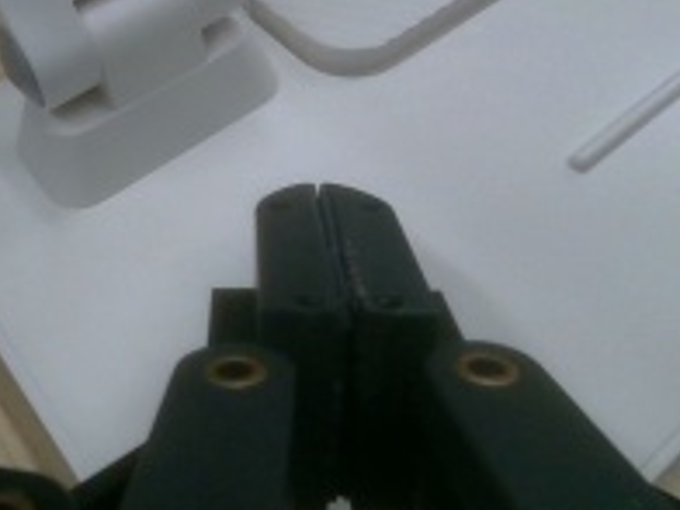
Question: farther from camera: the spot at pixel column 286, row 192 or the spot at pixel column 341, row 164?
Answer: the spot at pixel column 341, row 164

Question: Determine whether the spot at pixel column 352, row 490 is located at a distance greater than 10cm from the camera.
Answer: nope

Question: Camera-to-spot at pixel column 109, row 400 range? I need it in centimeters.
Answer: ~11cm

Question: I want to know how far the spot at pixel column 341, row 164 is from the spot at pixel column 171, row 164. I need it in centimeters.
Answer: ~3cm

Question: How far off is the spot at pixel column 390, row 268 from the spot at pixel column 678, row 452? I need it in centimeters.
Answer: ~5cm

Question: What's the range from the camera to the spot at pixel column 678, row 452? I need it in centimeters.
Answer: ~11cm

